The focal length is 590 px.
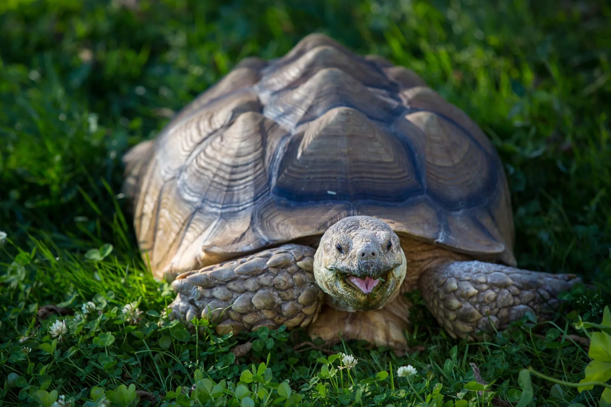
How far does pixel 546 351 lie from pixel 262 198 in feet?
4.91

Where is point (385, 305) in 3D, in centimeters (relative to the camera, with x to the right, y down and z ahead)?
(39, 50, 293)

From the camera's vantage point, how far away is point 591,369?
2121 millimetres

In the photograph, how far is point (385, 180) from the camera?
2824 mm

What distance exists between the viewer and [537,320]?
2.79 meters

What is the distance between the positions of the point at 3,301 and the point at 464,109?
10.2ft

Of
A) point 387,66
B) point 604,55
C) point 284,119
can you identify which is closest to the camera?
point 284,119

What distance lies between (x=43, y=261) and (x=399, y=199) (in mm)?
1961

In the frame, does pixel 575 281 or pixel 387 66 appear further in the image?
pixel 387 66

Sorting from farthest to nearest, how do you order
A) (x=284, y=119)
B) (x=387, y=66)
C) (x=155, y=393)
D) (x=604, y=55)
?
(x=604, y=55) → (x=387, y=66) → (x=284, y=119) → (x=155, y=393)

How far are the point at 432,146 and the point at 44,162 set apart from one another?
246cm

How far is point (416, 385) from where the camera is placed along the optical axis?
94.9 inches

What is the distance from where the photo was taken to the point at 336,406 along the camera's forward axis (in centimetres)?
235

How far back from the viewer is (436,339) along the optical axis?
288cm

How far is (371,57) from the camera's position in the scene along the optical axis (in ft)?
12.9

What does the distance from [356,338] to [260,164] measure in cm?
96

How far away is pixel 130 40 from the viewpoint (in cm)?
540

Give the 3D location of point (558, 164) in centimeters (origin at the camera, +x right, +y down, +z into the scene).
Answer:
(157, -24, 369)

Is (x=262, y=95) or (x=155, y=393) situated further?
(x=262, y=95)

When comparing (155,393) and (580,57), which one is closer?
(155,393)

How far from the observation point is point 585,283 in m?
3.10

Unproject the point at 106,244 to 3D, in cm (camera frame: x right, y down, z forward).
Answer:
(-110, 23, 327)

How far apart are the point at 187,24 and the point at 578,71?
3.41 metres
